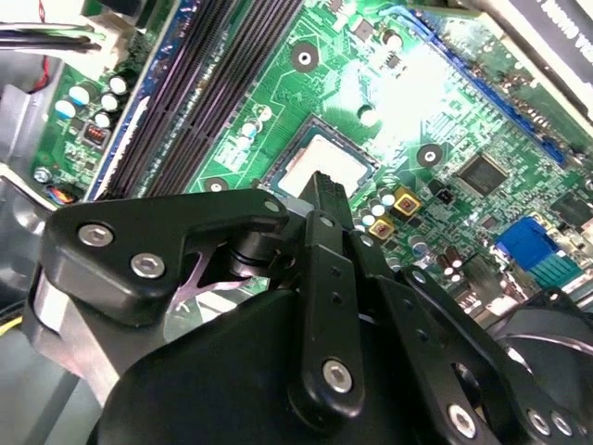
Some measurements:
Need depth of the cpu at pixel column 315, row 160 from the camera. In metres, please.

It's about 0.172 metres away.

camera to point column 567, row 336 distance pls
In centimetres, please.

The depth is 14.4 centimetres.

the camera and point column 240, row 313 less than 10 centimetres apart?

yes

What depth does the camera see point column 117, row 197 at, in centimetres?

18.1 centimetres from the camera.

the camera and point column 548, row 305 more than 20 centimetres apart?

no

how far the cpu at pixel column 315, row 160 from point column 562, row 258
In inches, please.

It comes to 5.0 inches.

